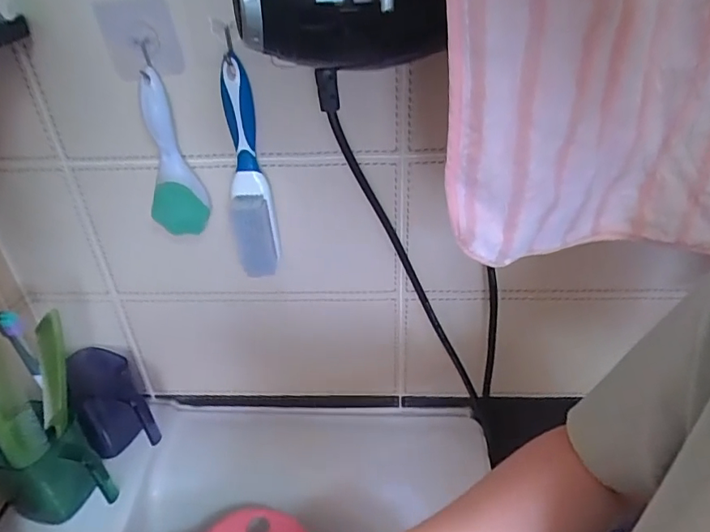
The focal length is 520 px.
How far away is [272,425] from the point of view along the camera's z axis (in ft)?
2.060

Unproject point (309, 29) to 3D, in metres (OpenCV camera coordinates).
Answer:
(-0.026, -0.135, 0.298)

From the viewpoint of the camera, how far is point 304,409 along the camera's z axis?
0.638 meters

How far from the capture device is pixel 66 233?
51.4 cm

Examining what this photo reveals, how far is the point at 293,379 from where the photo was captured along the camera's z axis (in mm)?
618

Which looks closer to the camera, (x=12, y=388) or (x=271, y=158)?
(x=271, y=158)

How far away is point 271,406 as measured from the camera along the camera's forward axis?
64.0 centimetres

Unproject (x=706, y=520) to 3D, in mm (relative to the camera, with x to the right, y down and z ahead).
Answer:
(151, 109, 224)

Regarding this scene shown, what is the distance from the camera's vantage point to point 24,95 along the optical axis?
1.430 feet

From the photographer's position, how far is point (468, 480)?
582mm

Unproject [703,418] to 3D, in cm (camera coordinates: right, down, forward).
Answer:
(16.2, 7.1, 24.3)

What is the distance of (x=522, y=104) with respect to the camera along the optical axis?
0.787ft

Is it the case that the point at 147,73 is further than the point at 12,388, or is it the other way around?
the point at 12,388

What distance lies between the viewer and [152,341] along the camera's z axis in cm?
59.0

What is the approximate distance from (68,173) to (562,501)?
0.483m

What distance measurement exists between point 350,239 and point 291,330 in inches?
5.25

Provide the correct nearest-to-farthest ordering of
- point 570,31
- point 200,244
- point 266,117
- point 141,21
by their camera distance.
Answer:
point 570,31
point 141,21
point 266,117
point 200,244

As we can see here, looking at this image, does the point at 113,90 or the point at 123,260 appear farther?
the point at 123,260

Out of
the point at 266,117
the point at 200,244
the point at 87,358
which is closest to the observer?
the point at 266,117

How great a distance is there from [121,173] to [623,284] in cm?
49.0

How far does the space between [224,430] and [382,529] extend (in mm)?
216

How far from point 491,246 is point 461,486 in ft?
1.266
